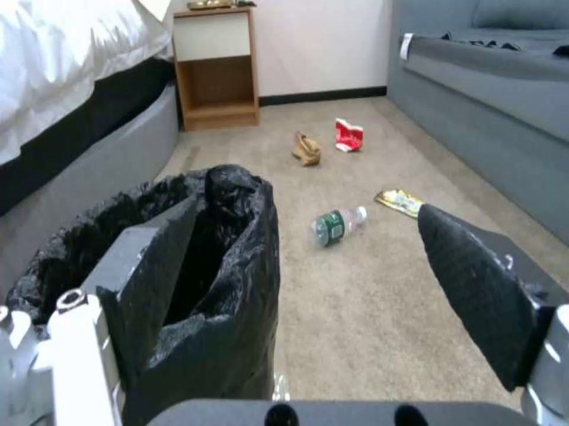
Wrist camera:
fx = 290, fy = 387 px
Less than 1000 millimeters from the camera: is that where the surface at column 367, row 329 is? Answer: Yes
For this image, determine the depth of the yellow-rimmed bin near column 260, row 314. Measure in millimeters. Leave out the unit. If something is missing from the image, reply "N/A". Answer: N/A
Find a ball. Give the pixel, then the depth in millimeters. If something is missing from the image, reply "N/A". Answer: N/A
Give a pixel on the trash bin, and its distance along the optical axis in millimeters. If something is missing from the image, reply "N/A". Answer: column 237, row 283, 238 millimeters
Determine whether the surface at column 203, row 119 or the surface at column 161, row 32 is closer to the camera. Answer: surface at column 161, row 32
